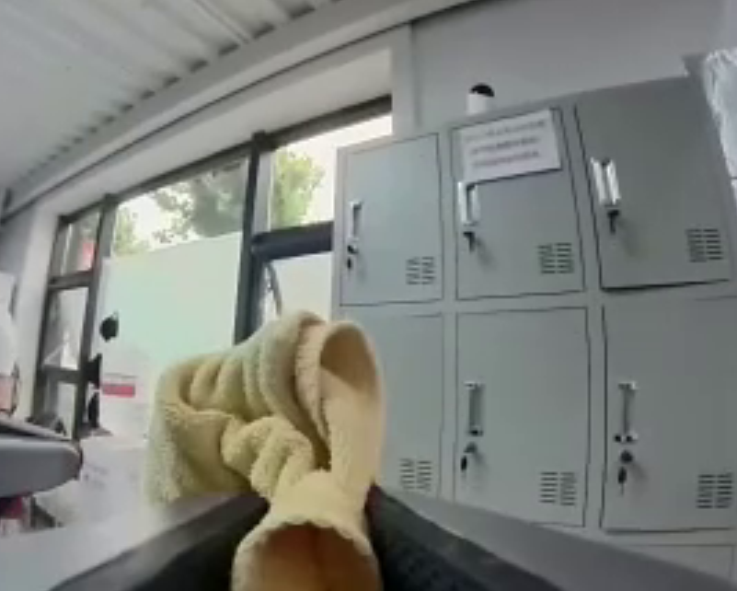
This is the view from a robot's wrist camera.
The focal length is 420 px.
Question: depth of the point at x=175, y=376
Answer: 0.4 feet

Question: Give the depth of the point at x=189, y=40 relative to the camera.
Answer: 6.3 feet

Question: So how far away from us is the point at x=9, y=283 in this picture?
Answer: 10.1 feet

Question: How far off is the point at x=368, y=379 from whoever took this picture?
Answer: 0.4 feet

Question: I'm checking: the point at x=20, y=84 further than 4 feet from the camera? Answer yes or no.
Answer: yes

